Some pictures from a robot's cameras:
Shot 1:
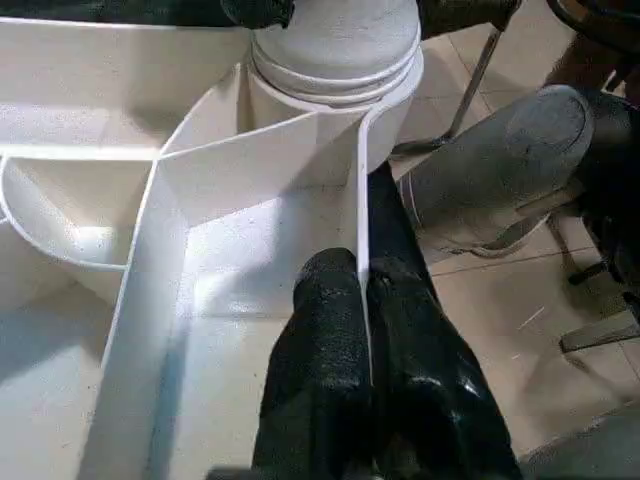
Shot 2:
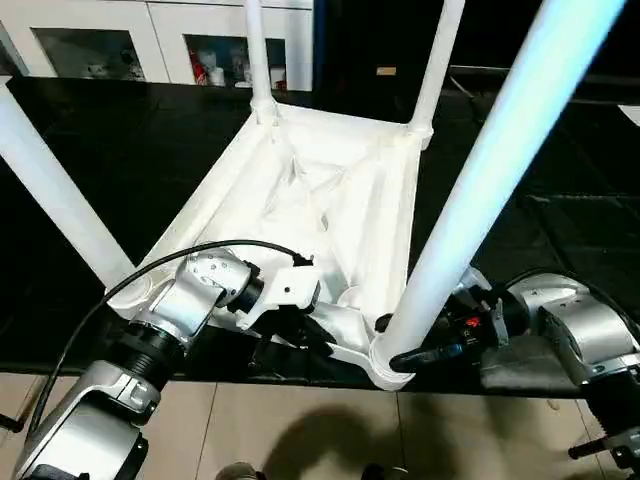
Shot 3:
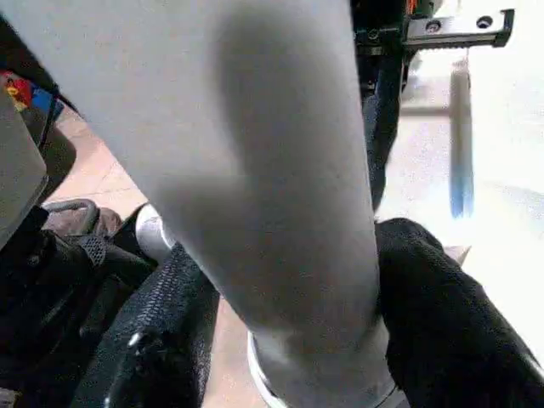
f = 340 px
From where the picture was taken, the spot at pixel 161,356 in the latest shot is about 2.6 inches away.
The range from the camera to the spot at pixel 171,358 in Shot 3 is 2.6 inches.
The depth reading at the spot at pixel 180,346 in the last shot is 2.7 inches.
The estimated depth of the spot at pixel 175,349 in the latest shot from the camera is 2.7 inches.
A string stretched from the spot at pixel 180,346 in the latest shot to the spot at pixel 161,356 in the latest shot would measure 0.2 inches.
